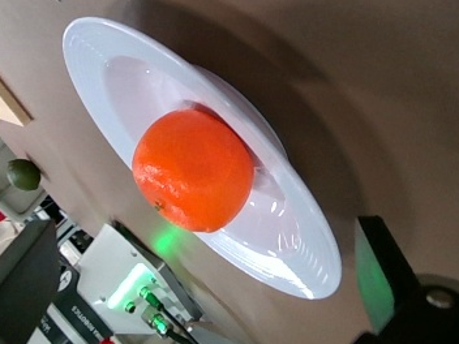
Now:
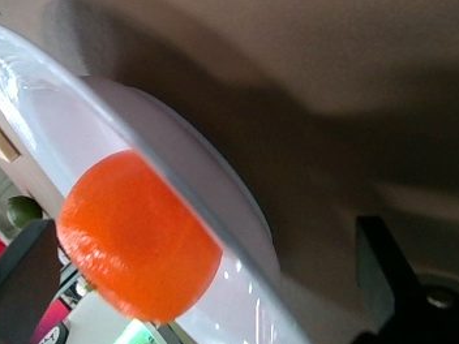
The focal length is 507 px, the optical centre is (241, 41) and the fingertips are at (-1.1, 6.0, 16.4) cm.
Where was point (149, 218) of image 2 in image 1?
[207, 154]
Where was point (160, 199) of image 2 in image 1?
[219, 139]
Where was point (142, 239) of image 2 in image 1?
[204, 168]
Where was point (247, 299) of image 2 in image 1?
[270, 219]
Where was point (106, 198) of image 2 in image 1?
[176, 141]
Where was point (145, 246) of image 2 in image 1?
[205, 174]
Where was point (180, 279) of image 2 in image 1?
[226, 199]
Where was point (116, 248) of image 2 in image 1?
[184, 176]
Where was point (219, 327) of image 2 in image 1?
[247, 243]
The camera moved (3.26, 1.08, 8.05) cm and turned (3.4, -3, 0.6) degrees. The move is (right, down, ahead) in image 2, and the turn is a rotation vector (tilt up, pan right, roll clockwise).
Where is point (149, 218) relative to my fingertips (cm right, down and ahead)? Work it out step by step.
Same point in image 1: (207, 154)
Lens distortion: small
Corrected for the turn = (207, 154) rotated by (-3.4, 3, -0.6) degrees = (235, 186)
Shift in x = 235 - 149 = 86 px
Pixels from centre = 235 - 241 = -6 px
Depth = (focal length * move right - pixels from centre * move ahead) / shift = (507 * 3.26 - (-6) * 8.05) / 86 = (1652.82 - (-48.3)) / 86 = 1701.12 / 86 = 19.8 cm
Right of the camera = (x - centre x) * depth / focal length = (149 - 241) * 19.8 / 507 = -3.6 cm
Down from the camera = (y - centre y) * depth / focal length = (218 - 41) * 19.8 / 507 = 6.9 cm
From the fingertips = (right, down, depth) - fingertips = (-3.6, 6.9, 19.8) - (-1.1, 6.0, 16.4) = (-2.5, 0.9, 3.4) cm
Between the fingers? no
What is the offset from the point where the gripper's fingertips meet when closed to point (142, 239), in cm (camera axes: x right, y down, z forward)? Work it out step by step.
Same point in image 1: (204, 168)
Lens distortion: small
Corrected for the turn = (204, 168) rotated by (-3.4, 3, -0.6) degrees = (232, 200)
Shift in x = 232 - 142 = 90 px
Pixels from centre = 232 - 241 = -9 px
Depth = (focal length * move right - pixels from centre * move ahead) / shift = (507 * 3.26 - (-9) * 8.05) / 90 = (1652.82 - (-72.45)) / 90 = 1725.27 / 90 = 19.2 cm
Right of the camera = (x - centre x) * depth / focal length = (142 - 241) * 19.2 / 507 = -3.7 cm
Down from the camera = (y - centre y) * depth / focal length = (239 - 41) * 19.2 / 507 = 7.5 cm
From the fingertips = (right, down, depth) - fingertips = (-3.7, 7.5, 19.2) - (-1.1, 6.0, 16.4) = (-2.6, 1.5, 2.8) cm
Between the fingers? no
